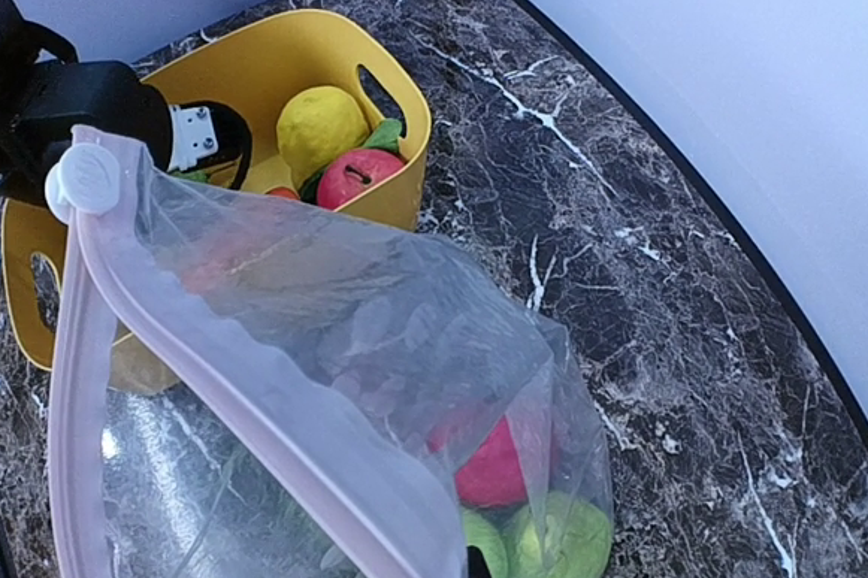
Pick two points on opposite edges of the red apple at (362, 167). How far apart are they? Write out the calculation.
Physical size ≈ 6.0 cm
Edges: (317, 194), (389, 152)
Size in the image = √((389 − 317)² + (194 − 152)²) = 83 px
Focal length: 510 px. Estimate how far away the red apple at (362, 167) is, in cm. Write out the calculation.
Depth = focal length × physical size ÷ size in the image = 510 × 6.0 ÷ 83 = 36.9 cm
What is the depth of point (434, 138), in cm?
44.5
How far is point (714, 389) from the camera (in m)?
0.361
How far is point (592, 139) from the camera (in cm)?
44.9
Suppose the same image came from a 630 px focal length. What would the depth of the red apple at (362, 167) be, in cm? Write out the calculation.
Depth = focal length × physical size ÷ size in the image = 630 × 6.0 ÷ 83 = 45.5 cm
